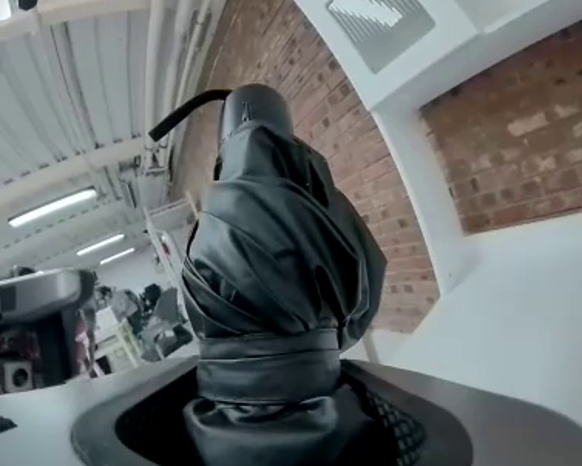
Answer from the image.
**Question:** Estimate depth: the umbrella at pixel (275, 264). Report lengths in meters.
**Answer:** Depth: 0.079 meters.

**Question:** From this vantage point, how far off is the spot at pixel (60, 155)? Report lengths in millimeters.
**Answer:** It's 1841 millimeters away.

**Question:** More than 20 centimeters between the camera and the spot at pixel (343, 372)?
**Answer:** No

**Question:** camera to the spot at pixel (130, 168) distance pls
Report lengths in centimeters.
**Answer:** Close to 288.3 centimeters.

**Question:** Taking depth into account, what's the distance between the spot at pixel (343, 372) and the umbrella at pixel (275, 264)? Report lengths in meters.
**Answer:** Approximately 0.055 meters.

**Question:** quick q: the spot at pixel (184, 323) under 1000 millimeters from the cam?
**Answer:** No

